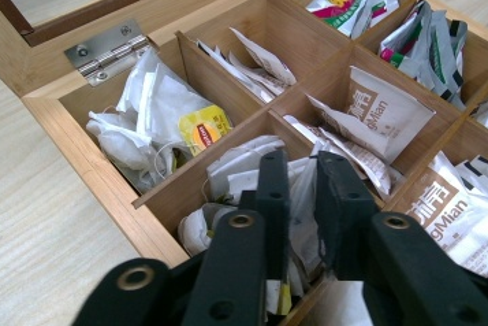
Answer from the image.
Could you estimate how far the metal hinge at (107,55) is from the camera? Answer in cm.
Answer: 15.1 centimeters.
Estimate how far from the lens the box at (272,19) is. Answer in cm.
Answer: 19.8 centimeters.
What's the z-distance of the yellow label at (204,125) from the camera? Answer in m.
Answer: 0.149 meters.
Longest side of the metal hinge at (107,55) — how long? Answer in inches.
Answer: 1.4 inches.
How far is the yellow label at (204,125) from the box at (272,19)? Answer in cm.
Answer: 9.7 centimeters.
